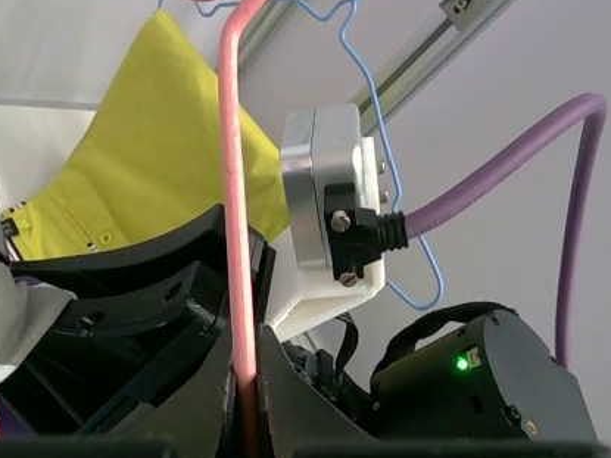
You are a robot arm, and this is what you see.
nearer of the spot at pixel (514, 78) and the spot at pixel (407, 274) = spot at pixel (514, 78)
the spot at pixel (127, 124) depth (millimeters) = 595
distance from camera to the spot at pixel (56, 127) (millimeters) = 773
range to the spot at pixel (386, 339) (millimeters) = 850
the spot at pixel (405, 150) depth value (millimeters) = 763
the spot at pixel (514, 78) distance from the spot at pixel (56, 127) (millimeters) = 582
